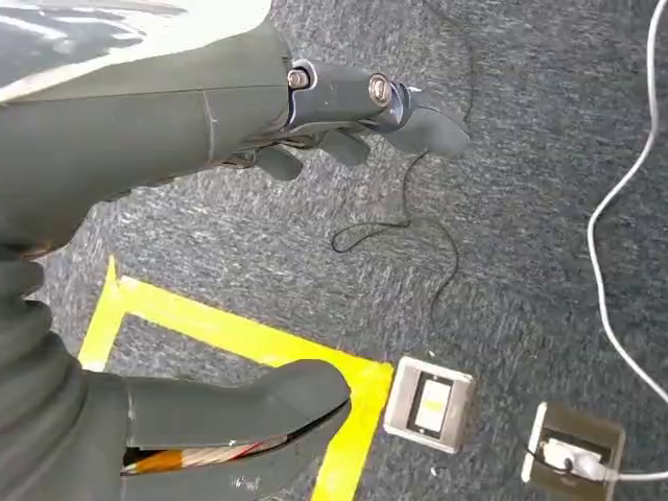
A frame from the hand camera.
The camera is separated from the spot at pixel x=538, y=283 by 0.696 meters.
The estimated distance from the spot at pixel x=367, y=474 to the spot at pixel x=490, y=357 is 0.271 meters.
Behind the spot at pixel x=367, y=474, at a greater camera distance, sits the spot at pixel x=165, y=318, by 0.145 meters.
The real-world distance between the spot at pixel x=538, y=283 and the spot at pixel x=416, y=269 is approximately 0.193 meters.
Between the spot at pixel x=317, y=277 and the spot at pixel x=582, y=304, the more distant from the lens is the spot at pixel x=317, y=277.
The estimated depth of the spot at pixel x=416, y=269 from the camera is 0.748 meters.
